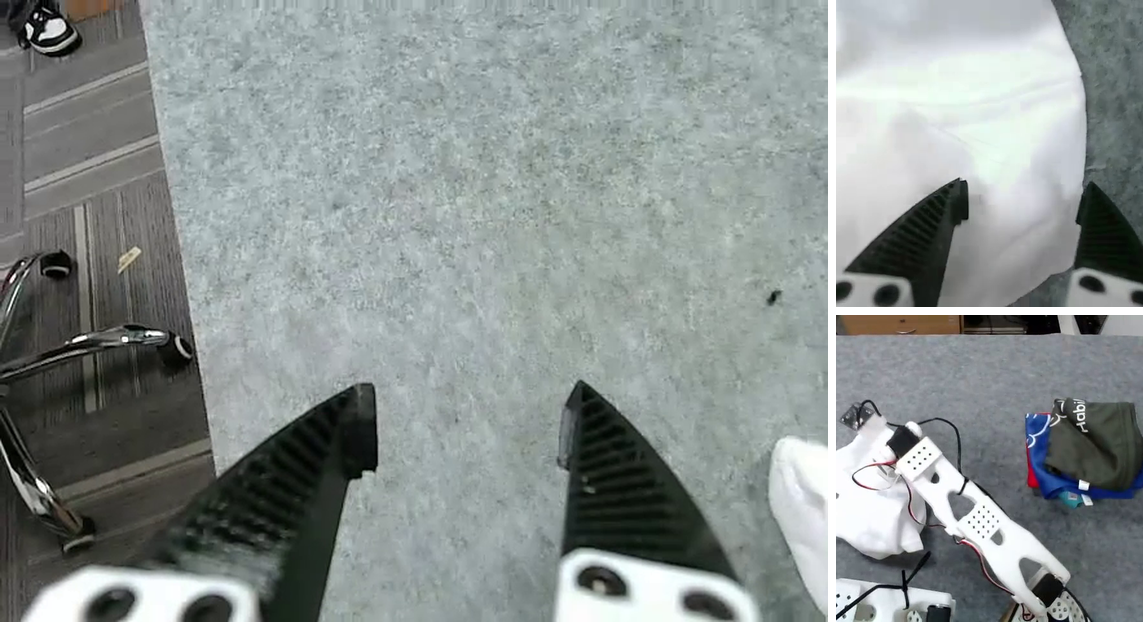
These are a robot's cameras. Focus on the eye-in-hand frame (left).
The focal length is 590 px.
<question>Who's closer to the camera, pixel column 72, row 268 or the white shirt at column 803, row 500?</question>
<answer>The white shirt at column 803, row 500.</answer>
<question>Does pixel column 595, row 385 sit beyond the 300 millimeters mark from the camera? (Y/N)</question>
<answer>N.</answer>
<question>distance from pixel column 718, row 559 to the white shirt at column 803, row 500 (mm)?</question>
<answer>~122 millimeters.</answer>
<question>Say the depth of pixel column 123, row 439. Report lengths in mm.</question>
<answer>~1082 millimeters.</answer>
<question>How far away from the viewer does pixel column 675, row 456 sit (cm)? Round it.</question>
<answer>~19 centimeters.</answer>
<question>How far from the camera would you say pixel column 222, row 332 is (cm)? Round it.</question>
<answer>~26 centimeters.</answer>
